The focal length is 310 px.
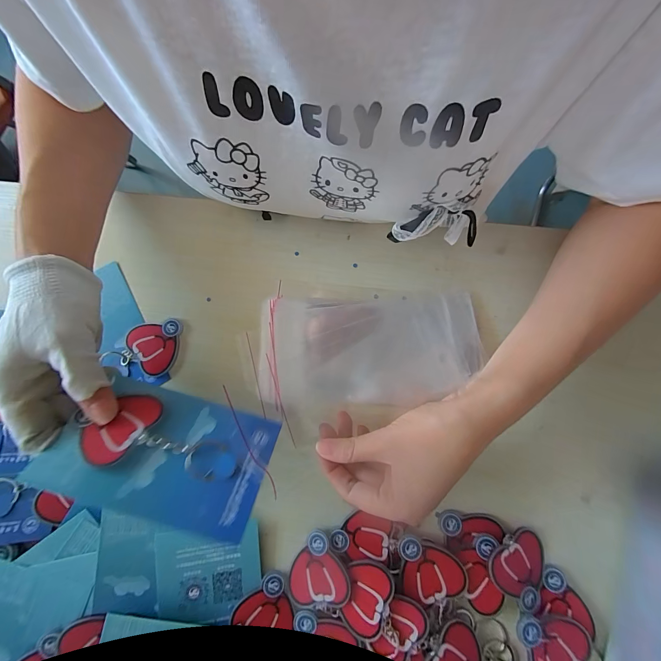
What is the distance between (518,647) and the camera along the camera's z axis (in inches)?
9.26

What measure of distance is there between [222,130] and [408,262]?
0.187 m

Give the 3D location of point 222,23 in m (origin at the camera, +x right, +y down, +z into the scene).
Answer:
(-0.049, -0.138, 0.140)

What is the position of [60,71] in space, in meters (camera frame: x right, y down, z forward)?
(-0.194, -0.186, 0.222)

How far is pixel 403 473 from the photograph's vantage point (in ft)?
0.643

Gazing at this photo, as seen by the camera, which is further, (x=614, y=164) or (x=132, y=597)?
(x=132, y=597)

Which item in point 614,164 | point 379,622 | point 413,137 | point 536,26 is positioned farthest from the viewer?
point 379,622

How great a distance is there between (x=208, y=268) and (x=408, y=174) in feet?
0.671

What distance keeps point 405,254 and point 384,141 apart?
13.1 cm

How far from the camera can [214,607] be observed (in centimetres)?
24.7

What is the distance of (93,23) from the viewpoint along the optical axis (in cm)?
14.5

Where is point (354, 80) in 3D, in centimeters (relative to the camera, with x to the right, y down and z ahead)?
(1.2, -12.6, 15.6)

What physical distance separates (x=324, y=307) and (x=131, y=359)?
0.612ft

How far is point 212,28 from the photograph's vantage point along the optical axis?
0.466ft

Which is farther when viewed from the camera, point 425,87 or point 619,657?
point 619,657

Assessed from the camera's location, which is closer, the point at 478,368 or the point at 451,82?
the point at 451,82

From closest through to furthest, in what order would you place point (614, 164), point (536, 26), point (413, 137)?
1. point (536, 26)
2. point (413, 137)
3. point (614, 164)

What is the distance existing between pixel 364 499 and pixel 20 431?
0.218 metres

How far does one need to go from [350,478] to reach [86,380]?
186 millimetres

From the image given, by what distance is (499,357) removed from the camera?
0.228m

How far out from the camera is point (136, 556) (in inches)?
9.65

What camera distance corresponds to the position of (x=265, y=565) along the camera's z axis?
0.847ft

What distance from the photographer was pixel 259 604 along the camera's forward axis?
248 millimetres
